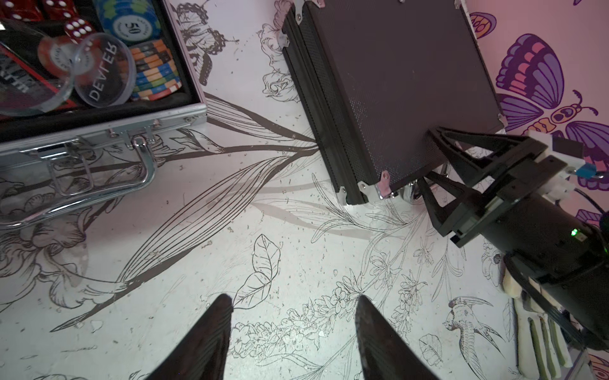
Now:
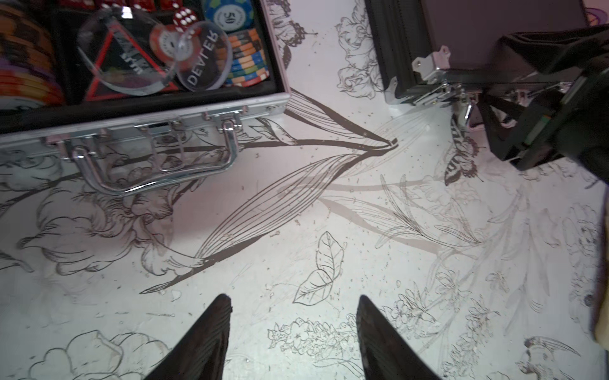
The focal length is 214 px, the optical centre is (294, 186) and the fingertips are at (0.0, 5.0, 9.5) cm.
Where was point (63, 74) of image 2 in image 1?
out of view
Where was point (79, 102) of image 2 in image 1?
out of view
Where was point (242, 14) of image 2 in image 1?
[146, 24]
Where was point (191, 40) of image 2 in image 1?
[90, 51]
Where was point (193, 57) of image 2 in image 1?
[93, 70]
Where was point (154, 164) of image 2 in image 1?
[56, 189]
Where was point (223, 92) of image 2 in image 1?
[126, 107]
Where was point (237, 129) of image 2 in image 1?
[152, 143]
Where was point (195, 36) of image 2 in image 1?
[94, 48]
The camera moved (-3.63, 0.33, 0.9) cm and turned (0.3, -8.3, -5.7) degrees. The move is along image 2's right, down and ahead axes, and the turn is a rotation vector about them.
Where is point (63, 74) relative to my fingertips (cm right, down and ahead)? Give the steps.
Same point in image 1: out of view, so can't triangulate
Estimated depth ≈ 14.4 cm
Right of the camera ≈ -15.6 cm
Down from the camera ≈ -7.1 cm
From the fingertips = (right, down, depth) - fingertips = (-15.6, -7.1, 14.4) - (0.0, 5.0, 9.5) = (-15.6, -12.1, 4.9) cm
Would closing now pinch that exact spot? no
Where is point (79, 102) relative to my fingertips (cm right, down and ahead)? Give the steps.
Same point in image 1: out of view, so can't triangulate
Estimated depth ≈ 14.9 cm
Right of the camera ≈ -15.0 cm
Down from the camera ≈ -5.5 cm
From the fingertips = (right, down, depth) - fingertips = (-15.0, -5.5, 14.9) - (0.0, 5.0, 9.5) = (-15.0, -10.5, 5.4) cm
Would closing now pinch that exact spot? no
